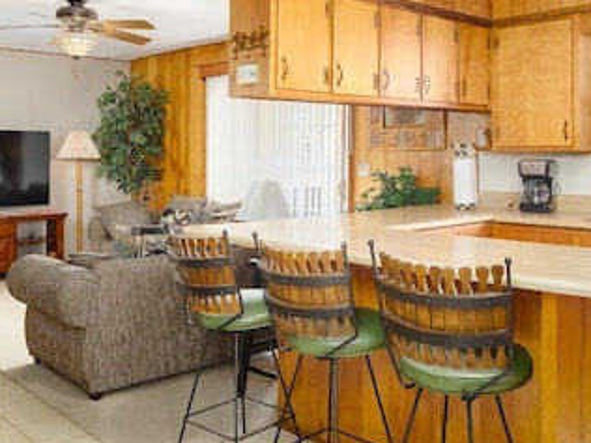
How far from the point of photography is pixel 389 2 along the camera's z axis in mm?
3876

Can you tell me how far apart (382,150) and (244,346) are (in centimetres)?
250

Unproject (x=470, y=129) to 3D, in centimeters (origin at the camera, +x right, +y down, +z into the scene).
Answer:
(122, -65, 496)

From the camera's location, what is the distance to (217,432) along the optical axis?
132 inches

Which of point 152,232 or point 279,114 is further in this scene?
point 279,114

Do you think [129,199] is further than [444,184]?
Yes

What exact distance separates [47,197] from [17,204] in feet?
1.25

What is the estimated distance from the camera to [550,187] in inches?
178

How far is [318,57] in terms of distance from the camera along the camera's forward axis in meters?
3.52

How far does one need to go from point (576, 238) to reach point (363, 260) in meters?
1.77

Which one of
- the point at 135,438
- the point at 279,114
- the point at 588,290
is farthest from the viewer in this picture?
the point at 279,114

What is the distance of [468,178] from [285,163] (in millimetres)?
2256

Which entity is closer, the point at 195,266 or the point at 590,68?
the point at 195,266

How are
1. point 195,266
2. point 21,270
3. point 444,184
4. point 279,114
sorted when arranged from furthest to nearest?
point 279,114 → point 444,184 → point 21,270 → point 195,266

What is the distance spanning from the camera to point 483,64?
4.64m

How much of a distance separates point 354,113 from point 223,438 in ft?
10.6

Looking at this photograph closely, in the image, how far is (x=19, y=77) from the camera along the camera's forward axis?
7599mm

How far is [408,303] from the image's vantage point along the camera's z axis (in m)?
2.14

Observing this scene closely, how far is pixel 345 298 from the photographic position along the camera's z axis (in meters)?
2.40

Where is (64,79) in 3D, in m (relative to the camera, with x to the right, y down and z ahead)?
(-2.72, -1.67, 7.97)

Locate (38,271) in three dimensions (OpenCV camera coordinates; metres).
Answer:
(-1.47, 0.29, 3.93)

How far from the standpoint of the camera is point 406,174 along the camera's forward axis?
5.00 meters

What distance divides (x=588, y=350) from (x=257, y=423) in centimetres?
166
